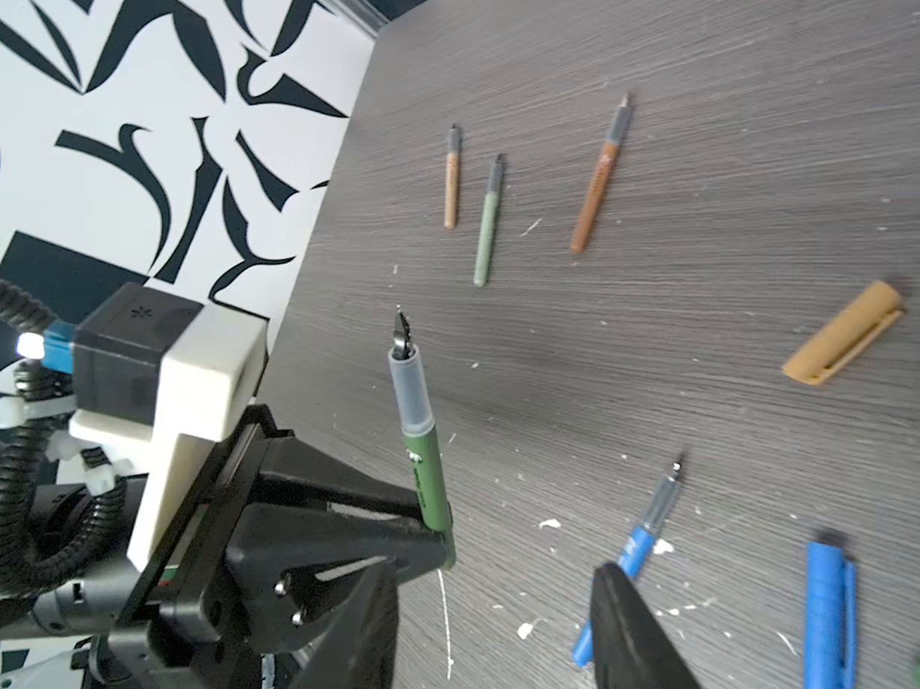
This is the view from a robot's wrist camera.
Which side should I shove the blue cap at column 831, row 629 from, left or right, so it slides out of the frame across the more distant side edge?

right

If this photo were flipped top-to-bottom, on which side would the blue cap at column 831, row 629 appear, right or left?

right

